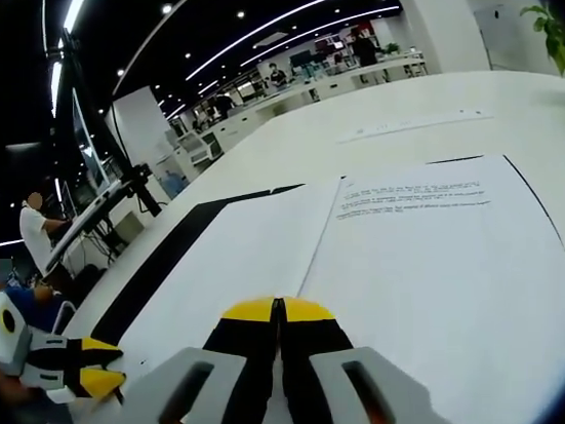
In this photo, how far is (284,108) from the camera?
9.706 ft

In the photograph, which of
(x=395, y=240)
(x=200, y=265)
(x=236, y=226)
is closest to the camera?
(x=395, y=240)

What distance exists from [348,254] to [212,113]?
5.461m

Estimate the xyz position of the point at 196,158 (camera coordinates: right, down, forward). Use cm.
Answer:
(-131.1, -81.1, 305.3)

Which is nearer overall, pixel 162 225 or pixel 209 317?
pixel 209 317

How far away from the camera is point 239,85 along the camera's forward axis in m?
5.025

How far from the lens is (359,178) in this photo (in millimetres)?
206

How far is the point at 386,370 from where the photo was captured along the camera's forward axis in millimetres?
47

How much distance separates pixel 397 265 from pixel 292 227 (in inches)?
4.03

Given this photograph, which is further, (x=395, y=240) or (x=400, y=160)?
(x=400, y=160)

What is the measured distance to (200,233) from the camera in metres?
0.288

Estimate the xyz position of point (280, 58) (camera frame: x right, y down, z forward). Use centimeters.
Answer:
(-1.4, -425.9, 491.8)

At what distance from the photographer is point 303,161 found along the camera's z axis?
0.338 metres

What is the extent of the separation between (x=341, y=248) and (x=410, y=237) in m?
0.049

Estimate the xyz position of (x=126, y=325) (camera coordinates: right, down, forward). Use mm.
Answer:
(-179, 135, 177)

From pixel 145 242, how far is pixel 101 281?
14.7 centimetres

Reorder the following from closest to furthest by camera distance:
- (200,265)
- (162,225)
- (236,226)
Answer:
(200,265) → (236,226) → (162,225)

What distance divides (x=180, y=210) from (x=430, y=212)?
428 mm

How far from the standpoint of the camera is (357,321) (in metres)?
0.098

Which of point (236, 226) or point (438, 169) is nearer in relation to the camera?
point (438, 169)

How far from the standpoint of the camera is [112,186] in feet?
1.090

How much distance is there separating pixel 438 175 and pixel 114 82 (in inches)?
189.64

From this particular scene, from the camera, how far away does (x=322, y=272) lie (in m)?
0.137
